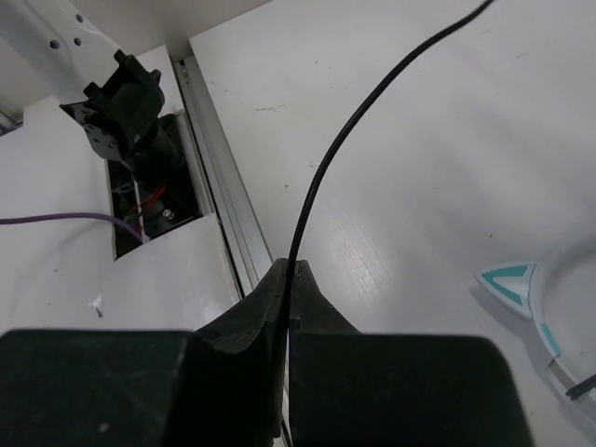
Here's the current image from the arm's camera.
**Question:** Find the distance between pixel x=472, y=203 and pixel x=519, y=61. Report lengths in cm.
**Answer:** ~21.8cm

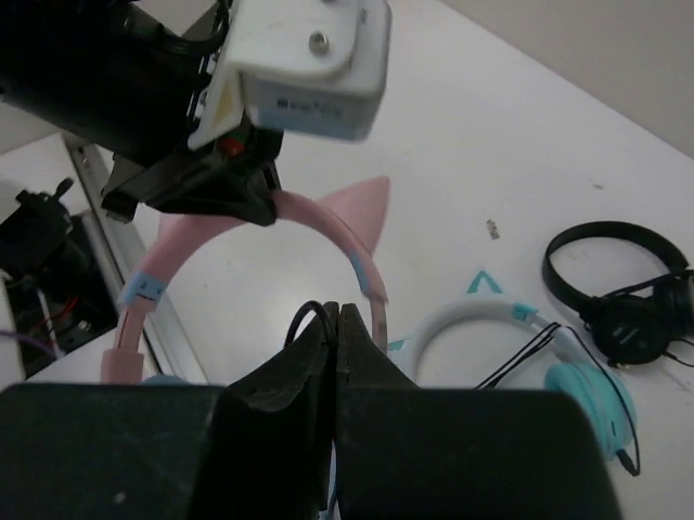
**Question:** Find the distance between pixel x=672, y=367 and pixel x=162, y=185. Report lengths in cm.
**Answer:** ~50.6cm

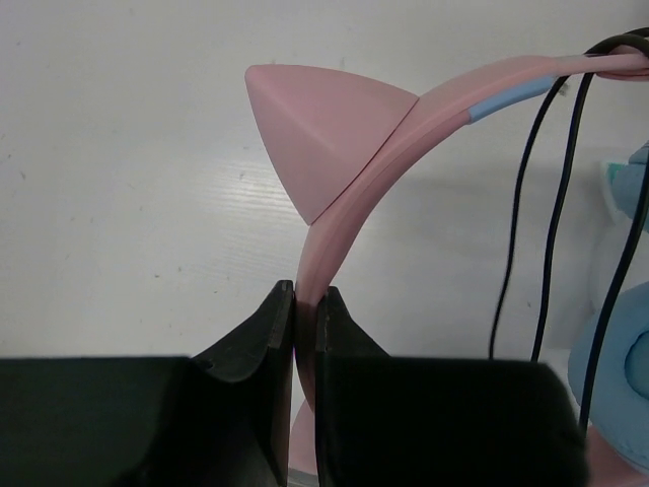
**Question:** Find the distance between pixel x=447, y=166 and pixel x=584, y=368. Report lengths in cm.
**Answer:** ~21.3cm

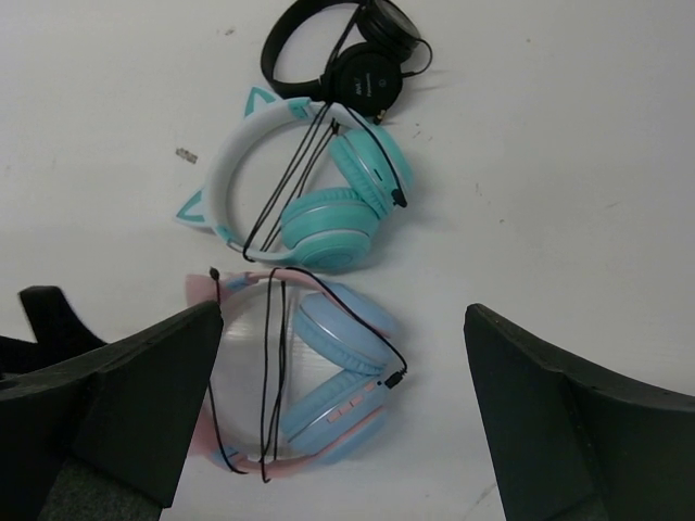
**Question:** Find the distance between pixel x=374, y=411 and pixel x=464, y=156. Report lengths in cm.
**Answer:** ~25.8cm

